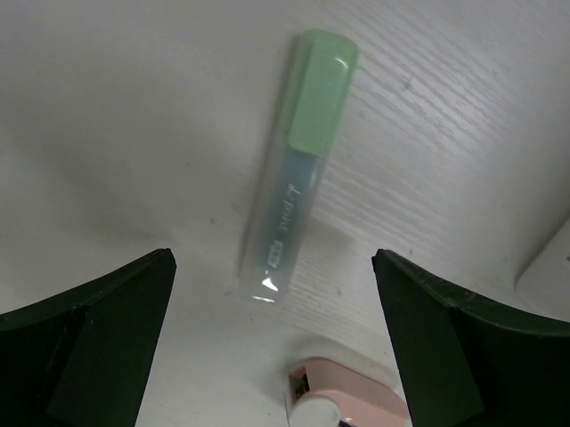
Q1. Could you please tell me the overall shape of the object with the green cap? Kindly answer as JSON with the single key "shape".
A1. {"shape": "long and narrow with rounded corners"}

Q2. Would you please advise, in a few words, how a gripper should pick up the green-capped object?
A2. Grip gently across its middle.

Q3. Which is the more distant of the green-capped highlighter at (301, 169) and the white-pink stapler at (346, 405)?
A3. When the green-capped highlighter at (301, 169) and the white-pink stapler at (346, 405) are compared by camera distance, the farther is the white-pink stapler.

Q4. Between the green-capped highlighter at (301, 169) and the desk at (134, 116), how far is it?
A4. Taking depth into account, the desk at (134, 116) and the green-capped highlighter at (301, 169) are 0.073 m apart.

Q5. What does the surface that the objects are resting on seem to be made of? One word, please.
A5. Wood

